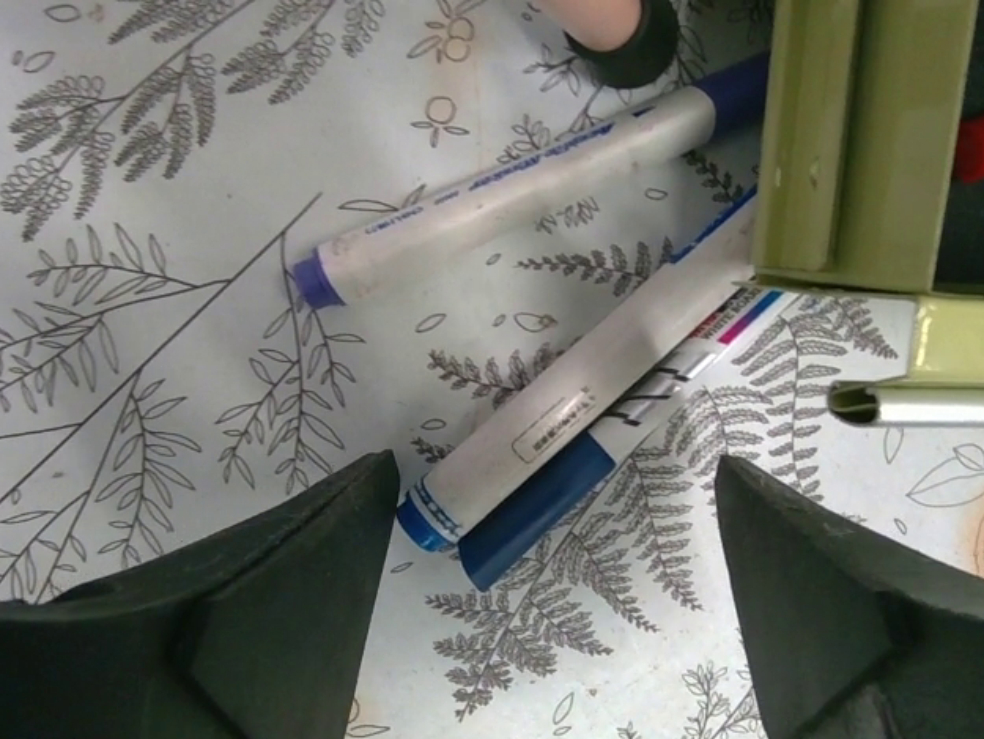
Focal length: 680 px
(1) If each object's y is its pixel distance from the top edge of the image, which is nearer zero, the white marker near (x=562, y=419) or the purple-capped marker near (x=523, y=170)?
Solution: the purple-capped marker
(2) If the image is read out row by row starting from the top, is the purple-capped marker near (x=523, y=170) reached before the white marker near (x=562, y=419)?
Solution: yes
